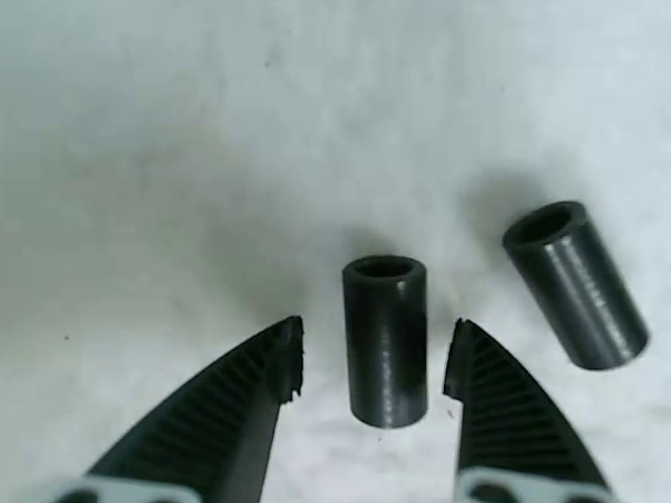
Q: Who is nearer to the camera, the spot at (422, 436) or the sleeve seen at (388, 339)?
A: The sleeve seen at (388, 339)
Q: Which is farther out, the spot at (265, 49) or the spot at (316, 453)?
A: The spot at (316, 453)
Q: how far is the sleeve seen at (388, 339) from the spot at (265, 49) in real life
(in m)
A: 0.061 m
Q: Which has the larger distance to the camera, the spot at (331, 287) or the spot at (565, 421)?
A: The spot at (331, 287)
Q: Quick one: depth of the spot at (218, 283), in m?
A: 0.115 m
